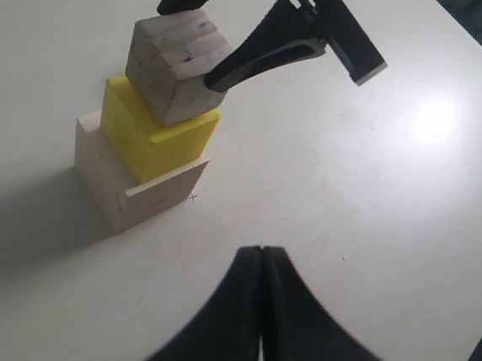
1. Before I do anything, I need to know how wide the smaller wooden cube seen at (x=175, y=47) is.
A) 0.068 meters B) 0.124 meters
A) 0.068 meters
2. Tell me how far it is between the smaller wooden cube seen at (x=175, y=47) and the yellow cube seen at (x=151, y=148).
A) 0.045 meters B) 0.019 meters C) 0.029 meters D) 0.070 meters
D) 0.070 meters
